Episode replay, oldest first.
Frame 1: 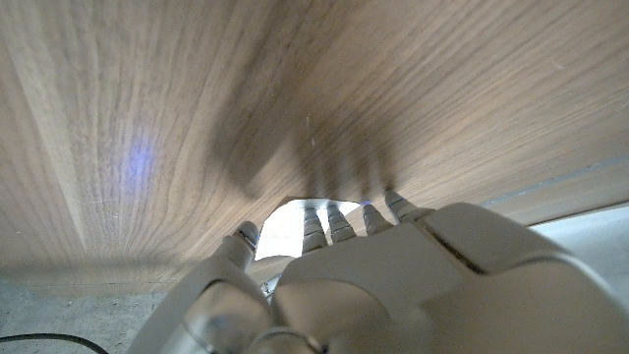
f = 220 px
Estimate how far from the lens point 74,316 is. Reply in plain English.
Around 0.604 metres.

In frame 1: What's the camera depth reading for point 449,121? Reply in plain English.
Its depth is about 0.121 metres.

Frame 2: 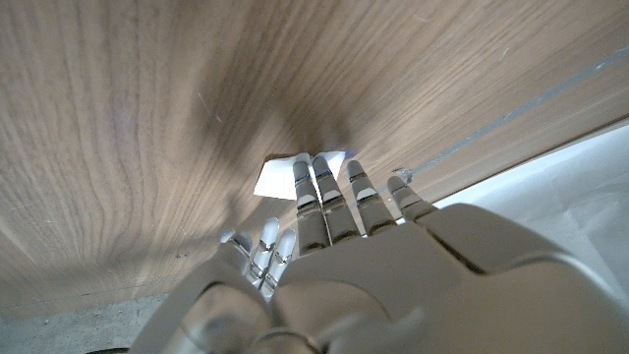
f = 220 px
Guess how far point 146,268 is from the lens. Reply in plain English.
Point 146,268 sits about 0.382 metres away.

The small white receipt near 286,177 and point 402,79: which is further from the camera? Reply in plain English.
The small white receipt near 286,177 lies farther out.

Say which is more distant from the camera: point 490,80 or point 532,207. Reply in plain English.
Point 532,207 is farther.

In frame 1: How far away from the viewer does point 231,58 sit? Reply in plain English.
0.081 metres.

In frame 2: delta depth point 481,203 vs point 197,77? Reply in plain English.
Roughly 0.288 metres farther from the camera.

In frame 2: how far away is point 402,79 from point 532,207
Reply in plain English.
Around 0.366 metres.

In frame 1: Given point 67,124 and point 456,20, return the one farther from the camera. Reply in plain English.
Point 67,124, by depth.

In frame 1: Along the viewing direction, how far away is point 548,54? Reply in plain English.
It's about 0.091 metres away.

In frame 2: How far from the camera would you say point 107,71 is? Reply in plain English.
0.093 metres, roughly.

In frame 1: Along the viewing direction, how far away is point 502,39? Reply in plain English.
About 0.084 metres.

